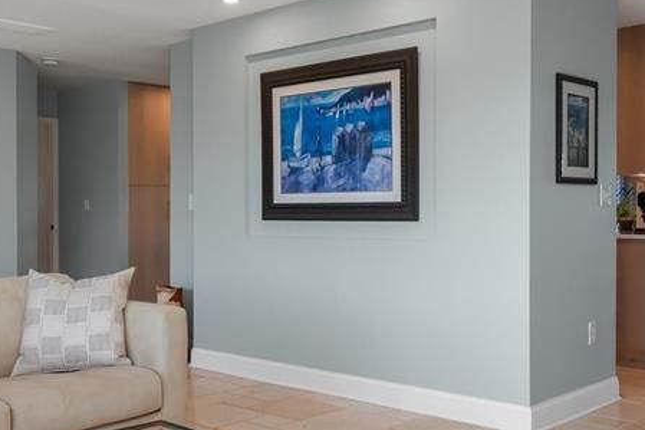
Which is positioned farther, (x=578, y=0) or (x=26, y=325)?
(x=578, y=0)

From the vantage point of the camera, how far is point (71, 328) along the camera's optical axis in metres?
3.42

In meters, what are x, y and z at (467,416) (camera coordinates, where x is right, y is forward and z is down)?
(0.76, 4.50, 1.06)

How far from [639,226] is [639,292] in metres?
0.54

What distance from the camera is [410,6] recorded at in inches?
186

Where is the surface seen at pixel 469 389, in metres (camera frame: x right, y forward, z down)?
(0.77, 4.53, 0.92)

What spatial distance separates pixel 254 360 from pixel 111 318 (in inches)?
90.3

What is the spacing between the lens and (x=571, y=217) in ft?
15.3

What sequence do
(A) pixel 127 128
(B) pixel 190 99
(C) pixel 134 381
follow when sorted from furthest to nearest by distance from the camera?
1. (A) pixel 127 128
2. (B) pixel 190 99
3. (C) pixel 134 381

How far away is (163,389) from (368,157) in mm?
2042

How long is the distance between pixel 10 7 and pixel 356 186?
2.51 meters

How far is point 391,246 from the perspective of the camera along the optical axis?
4.85 meters

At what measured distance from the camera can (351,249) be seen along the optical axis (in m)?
5.06

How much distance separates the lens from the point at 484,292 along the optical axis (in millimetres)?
4449

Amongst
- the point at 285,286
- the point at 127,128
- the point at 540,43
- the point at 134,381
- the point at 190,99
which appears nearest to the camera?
the point at 134,381

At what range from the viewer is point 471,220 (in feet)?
14.8

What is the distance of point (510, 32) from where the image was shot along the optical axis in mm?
4325

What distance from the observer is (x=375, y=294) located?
4933 millimetres

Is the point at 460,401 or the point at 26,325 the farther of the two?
the point at 460,401

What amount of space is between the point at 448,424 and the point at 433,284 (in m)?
0.75

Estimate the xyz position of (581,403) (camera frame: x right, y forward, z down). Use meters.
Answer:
(1.41, 4.72, 1.03)

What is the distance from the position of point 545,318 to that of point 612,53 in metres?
1.67
